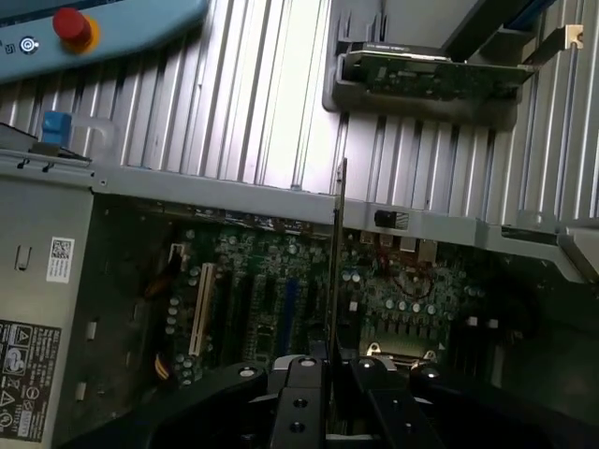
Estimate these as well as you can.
Judging by eye, the spot at pixel (270, 353) is 35.7cm from the camera.
Along the viewing axis, the spot at pixel (28, 128) lies beyond the spot at pixel (121, 251) by 11.0cm.
Between the spot at pixel (280, 229) and the spot at pixel (95, 307), the object deeper in the scene is the spot at pixel (280, 229).
The real-world distance between the spot at pixel (28, 128) and the spot at pixel (270, 353) is approximately 33.2cm.
